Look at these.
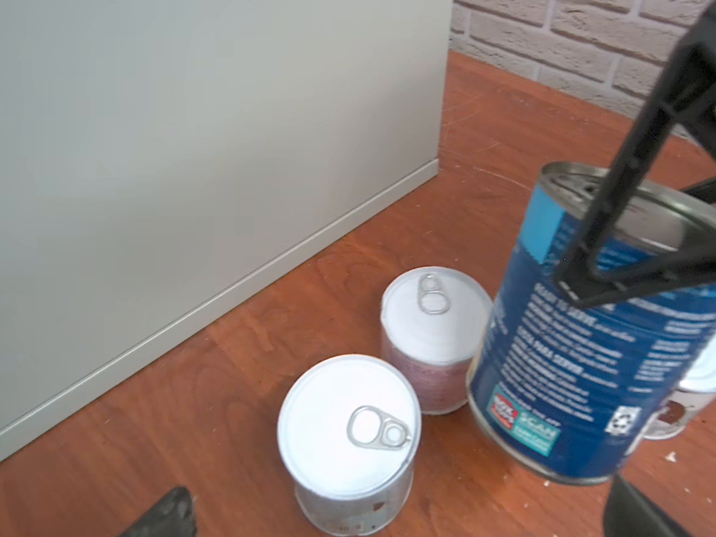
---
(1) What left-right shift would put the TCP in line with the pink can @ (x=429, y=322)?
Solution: Right: 2.1 centimetres
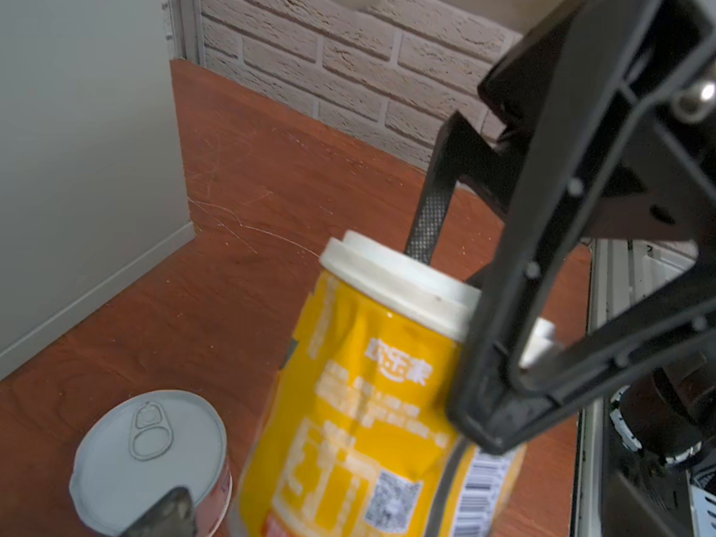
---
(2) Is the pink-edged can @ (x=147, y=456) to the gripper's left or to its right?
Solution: Left
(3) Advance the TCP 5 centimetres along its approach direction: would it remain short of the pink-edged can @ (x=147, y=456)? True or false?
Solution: True
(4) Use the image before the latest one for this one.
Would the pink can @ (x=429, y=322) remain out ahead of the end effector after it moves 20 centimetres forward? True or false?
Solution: False
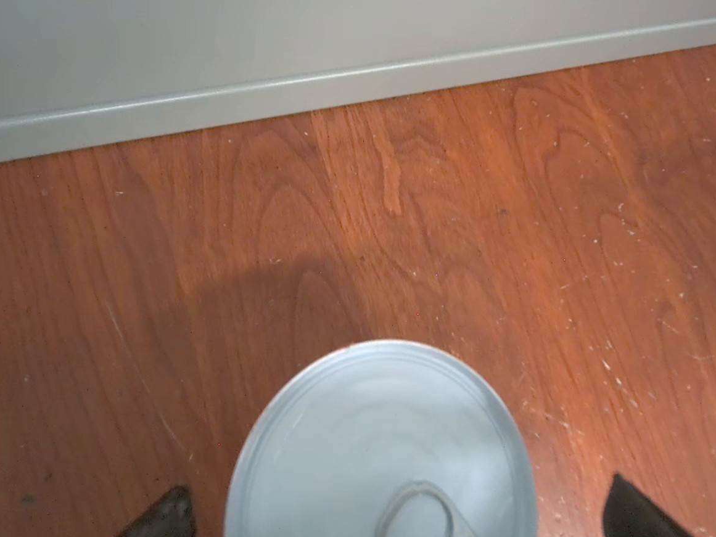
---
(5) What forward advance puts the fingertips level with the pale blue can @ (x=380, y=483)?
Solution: 0.7 centimetres
